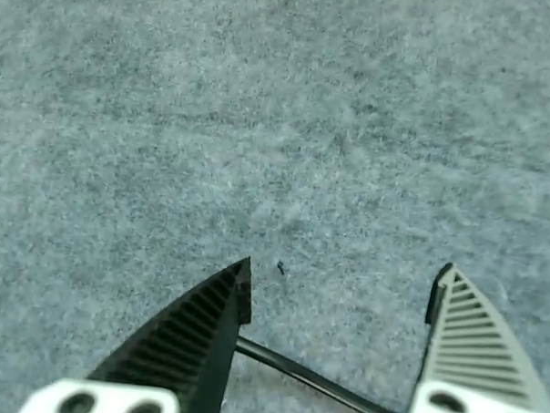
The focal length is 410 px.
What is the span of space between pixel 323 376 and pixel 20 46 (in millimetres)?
194

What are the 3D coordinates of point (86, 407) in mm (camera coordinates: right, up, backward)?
(-34, -36, -74)

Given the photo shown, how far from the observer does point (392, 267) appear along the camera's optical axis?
0.503 ft

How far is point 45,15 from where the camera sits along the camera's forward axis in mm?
191

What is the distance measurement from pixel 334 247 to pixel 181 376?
3.35 inches

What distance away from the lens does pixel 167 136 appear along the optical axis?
0.172 m

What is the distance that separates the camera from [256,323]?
0.154 m

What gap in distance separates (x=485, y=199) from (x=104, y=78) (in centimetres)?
16.4

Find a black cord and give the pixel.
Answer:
(307, 378)

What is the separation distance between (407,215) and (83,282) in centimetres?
12.9

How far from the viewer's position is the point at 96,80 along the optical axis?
0.593ft

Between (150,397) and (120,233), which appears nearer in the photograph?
(150,397)

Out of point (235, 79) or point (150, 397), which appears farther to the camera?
point (235, 79)

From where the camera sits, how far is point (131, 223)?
0.545 feet

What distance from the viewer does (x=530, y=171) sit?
0.510ft

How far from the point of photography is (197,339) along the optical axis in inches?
3.77

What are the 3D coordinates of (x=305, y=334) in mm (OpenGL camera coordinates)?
(11, -46, -152)
